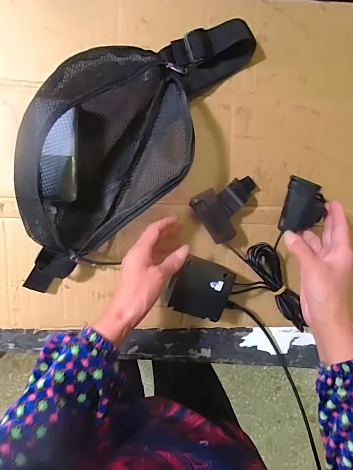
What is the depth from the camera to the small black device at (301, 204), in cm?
40.9
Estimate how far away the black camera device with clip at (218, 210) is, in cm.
43.7
